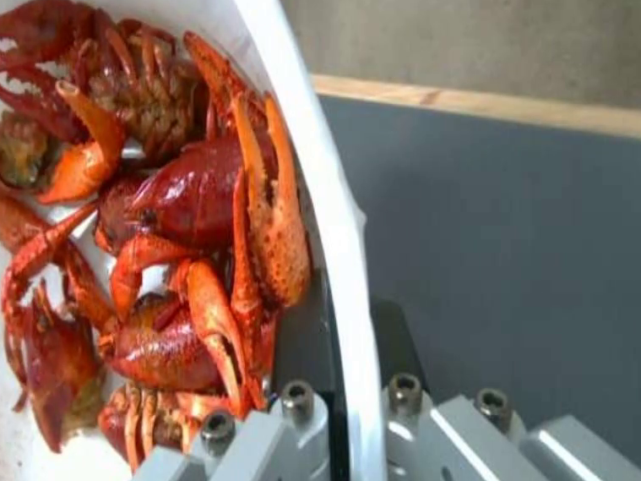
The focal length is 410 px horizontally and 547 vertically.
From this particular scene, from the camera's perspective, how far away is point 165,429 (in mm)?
154

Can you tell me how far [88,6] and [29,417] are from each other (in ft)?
0.460

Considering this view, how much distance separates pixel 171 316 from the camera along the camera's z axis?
0.502ft

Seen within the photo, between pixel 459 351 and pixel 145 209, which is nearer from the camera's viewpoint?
pixel 145 209

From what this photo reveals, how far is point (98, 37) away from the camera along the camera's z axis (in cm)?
15.7

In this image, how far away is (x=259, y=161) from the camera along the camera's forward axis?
0.418ft

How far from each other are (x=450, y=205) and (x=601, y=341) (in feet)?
0.369

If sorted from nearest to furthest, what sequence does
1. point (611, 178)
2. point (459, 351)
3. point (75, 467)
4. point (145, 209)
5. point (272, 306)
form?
point (272, 306), point (145, 209), point (75, 467), point (611, 178), point (459, 351)

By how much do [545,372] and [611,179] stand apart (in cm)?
10.1

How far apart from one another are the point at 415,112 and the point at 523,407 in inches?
6.88

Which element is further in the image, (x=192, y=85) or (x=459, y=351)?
(x=459, y=351)

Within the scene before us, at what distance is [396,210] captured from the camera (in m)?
0.327

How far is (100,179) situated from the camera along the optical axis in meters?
0.164

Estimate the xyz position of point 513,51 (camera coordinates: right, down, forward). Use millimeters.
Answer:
(422, -310, 934)

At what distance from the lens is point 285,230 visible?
0.124m

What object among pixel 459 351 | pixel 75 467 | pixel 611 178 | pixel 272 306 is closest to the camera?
pixel 272 306

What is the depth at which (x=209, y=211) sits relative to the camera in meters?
0.143

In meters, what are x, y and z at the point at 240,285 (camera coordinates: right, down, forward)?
(-0.025, 0.011, 0.128)

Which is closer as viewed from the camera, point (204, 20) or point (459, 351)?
point (204, 20)

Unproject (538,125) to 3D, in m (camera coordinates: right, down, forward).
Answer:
(0.138, -0.054, 0.270)

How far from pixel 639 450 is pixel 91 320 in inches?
12.50

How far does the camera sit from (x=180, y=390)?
0.504 ft

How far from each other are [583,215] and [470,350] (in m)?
0.100
